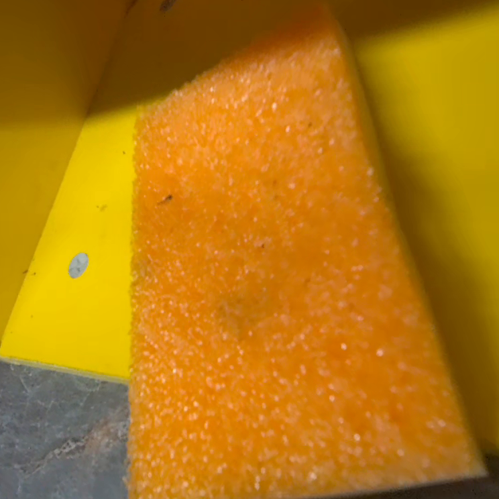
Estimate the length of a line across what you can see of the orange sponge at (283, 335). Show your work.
True size ~ 11.5 cm
Edge pixels: (240, 53), (308, 498)
Size in pixels = sqrt((308 - 240)**2 + (498 - 53)**2) = 450 px
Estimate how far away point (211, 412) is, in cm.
9.9
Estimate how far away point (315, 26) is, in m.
0.124
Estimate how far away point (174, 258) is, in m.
0.120
